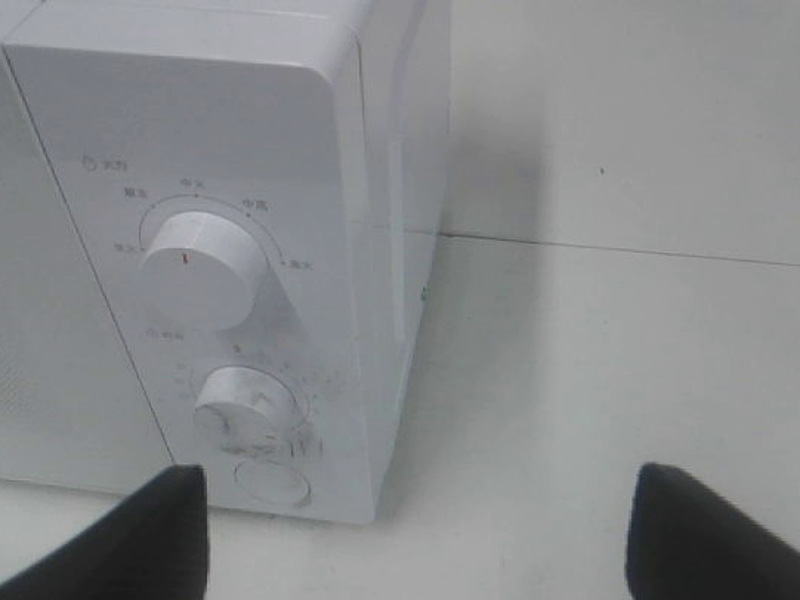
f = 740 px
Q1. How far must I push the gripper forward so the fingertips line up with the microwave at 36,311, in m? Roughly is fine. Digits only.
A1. 0.17

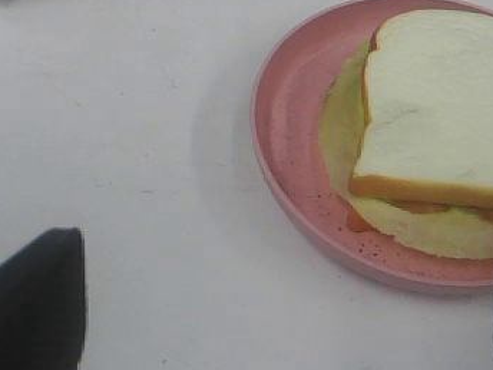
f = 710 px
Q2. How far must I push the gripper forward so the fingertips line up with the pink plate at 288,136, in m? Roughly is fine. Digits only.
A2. 0.29

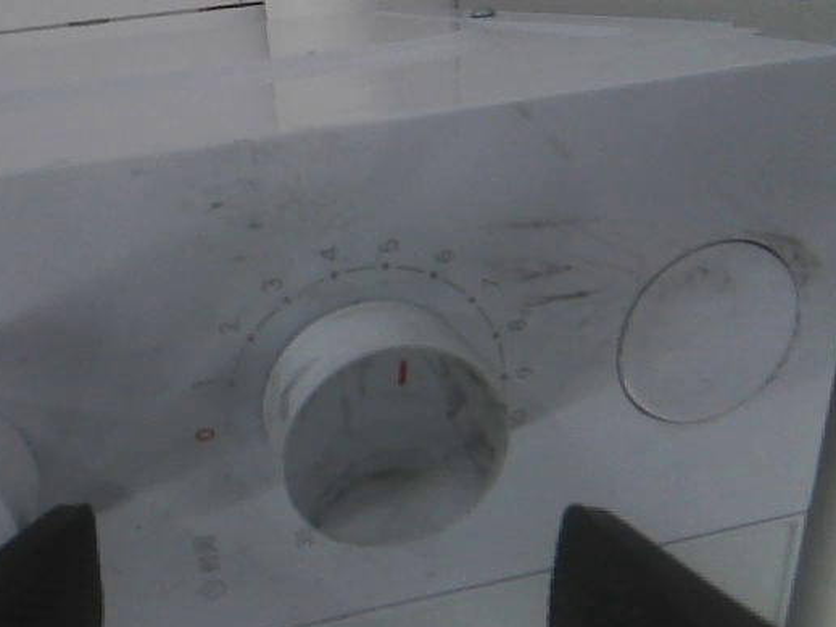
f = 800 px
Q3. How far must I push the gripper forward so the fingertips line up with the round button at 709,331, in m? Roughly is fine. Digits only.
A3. 0.04

